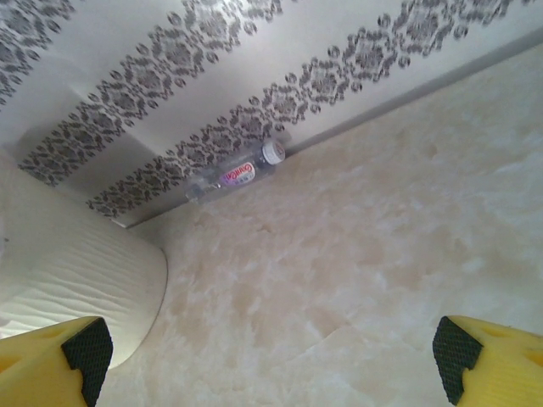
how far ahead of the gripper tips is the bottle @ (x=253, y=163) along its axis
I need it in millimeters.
Around 384 mm.
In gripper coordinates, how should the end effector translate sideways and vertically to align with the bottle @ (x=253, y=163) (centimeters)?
Left: 2.5 cm, then down: 7.7 cm.
